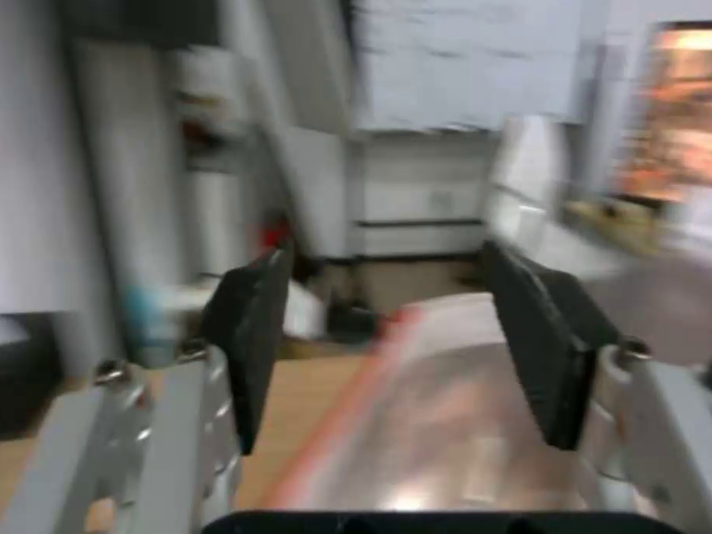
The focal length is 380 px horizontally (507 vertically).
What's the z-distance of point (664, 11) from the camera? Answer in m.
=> Depth: 2.443 m.
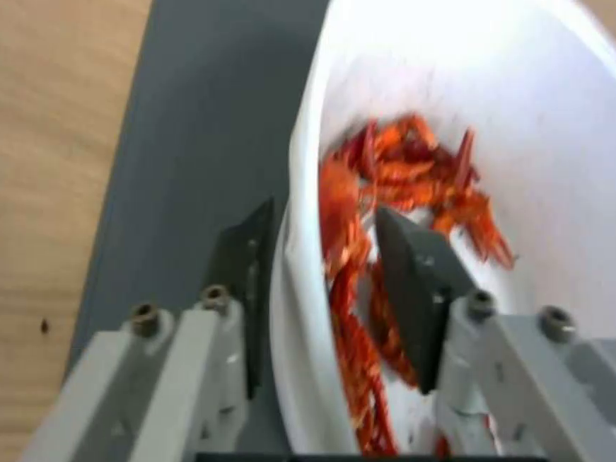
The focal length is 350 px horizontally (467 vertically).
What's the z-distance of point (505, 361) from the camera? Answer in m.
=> Depth: 0.069 m.
